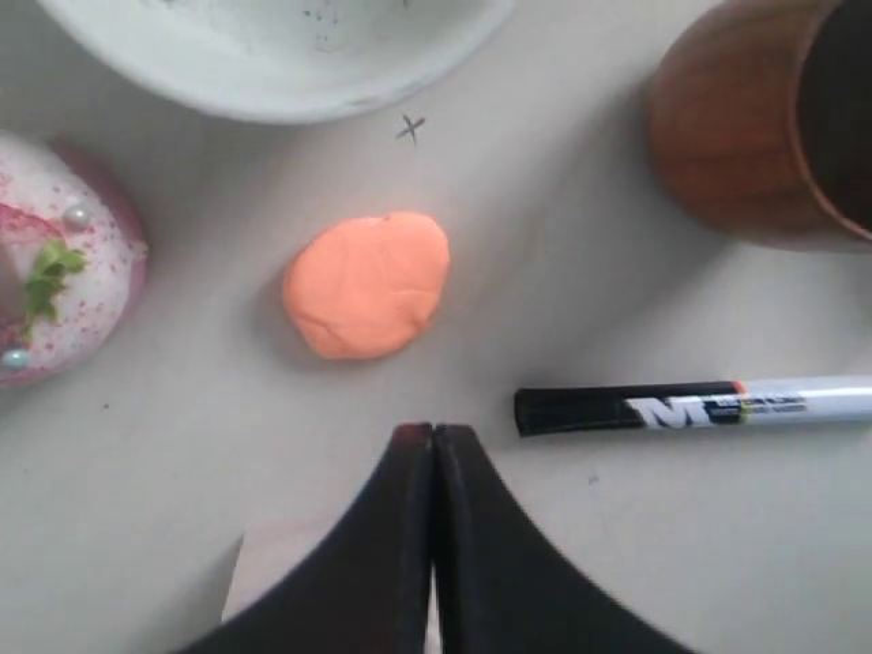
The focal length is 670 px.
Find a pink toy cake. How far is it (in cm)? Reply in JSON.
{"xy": [74, 251], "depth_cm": 15.8}
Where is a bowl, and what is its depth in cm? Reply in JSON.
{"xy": [252, 60], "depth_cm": 17.8}
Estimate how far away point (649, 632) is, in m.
0.062
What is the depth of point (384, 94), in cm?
15.4
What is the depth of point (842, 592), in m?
0.264
